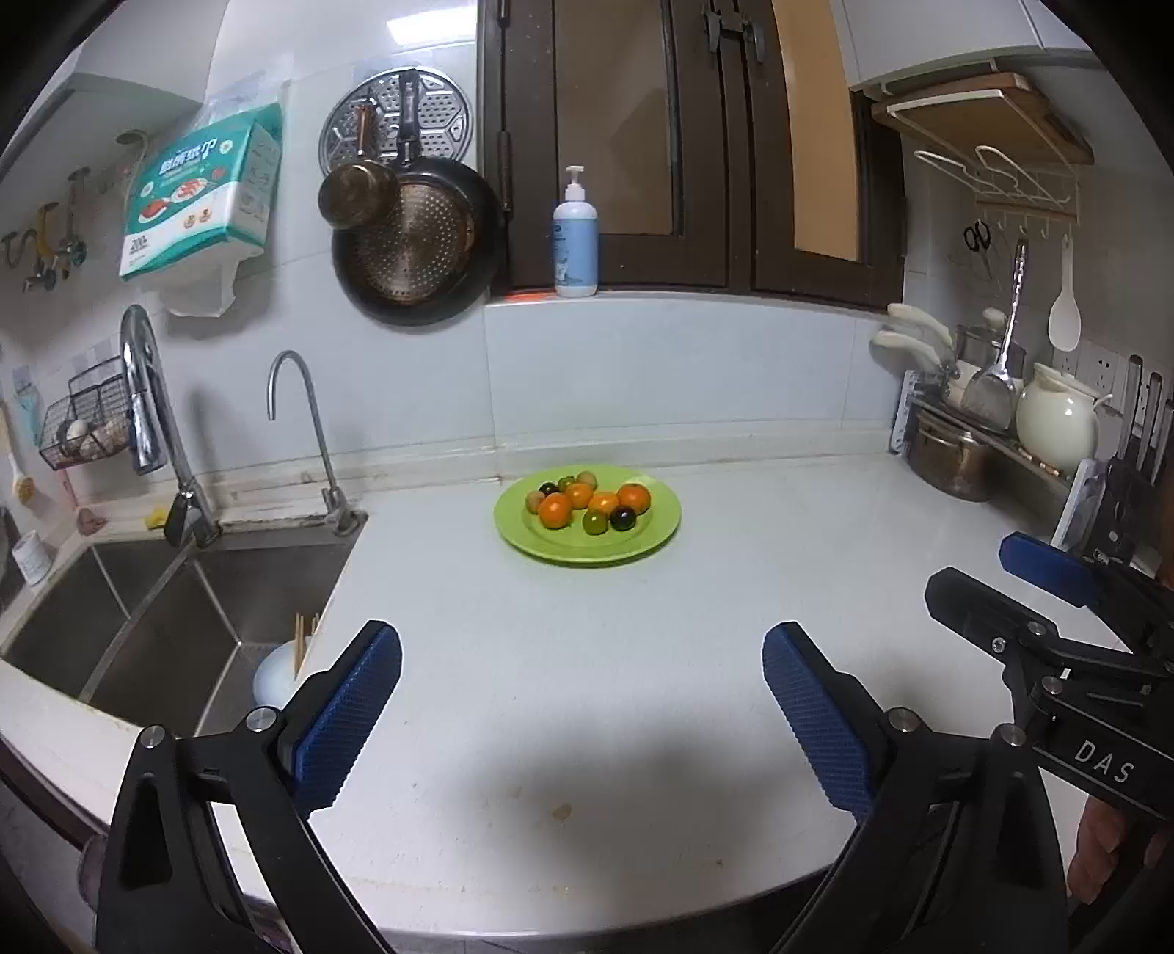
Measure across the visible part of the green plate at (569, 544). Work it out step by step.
True span: about 21.3 cm
Edge pixels: (494, 515), (680, 515)
Span in the image = 680 - 494 = 186 px
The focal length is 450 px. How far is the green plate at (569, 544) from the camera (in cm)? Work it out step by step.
Depth = focal length * true span / span in the image = 450 * 21.3 / 186 = 51.5 cm
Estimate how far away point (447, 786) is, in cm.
24.4
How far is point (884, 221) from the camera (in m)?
0.569
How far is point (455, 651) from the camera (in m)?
0.356
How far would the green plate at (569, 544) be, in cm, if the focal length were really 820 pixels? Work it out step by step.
Depth = focal length * true span / span in the image = 820 * 21.3 / 186 = 93.9 cm
